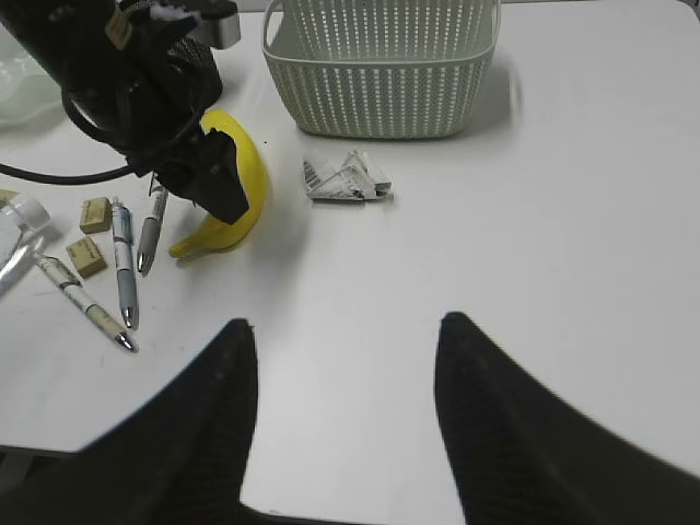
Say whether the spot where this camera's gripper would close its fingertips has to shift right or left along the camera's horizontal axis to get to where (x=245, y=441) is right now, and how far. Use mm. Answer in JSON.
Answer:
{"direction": "left", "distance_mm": 20}

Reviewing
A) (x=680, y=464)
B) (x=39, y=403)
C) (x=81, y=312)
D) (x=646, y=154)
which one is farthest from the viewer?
(x=646, y=154)

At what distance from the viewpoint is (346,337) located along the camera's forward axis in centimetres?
38.4

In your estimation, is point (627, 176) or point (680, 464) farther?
point (627, 176)

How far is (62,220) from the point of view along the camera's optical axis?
487mm

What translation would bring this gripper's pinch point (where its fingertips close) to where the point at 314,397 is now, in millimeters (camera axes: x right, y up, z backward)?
(-24, -78, -237)

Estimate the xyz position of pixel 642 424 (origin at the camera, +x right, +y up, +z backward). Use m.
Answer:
(0.175, -0.110, -0.327)

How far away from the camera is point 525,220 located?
0.435m

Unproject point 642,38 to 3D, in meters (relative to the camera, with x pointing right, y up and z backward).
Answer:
(0.307, 0.215, -0.573)

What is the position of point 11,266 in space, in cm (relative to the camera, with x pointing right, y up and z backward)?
(-28.8, -2.1, -45.8)

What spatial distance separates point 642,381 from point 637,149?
0.222m

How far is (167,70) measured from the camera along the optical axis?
0.315 metres

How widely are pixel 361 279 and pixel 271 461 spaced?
0.474 ft

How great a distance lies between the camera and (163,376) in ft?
1.243

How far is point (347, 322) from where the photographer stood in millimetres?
391

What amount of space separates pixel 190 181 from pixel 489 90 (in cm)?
32.8

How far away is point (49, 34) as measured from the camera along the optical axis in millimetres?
260

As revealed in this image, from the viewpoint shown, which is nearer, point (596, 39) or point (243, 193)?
point (243, 193)

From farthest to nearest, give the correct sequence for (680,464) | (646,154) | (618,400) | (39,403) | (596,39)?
(596,39), (646,154), (39,403), (618,400), (680,464)

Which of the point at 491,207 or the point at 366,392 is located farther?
the point at 491,207

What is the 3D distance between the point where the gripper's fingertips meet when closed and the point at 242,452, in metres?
0.030

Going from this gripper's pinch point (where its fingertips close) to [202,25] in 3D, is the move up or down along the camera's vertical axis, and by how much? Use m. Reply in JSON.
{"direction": "up", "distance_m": 0.156}

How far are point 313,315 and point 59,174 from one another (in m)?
0.312

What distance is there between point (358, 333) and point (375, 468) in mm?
93

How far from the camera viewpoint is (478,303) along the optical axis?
0.390 m

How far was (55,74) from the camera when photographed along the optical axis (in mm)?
280

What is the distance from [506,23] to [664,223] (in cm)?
31.9
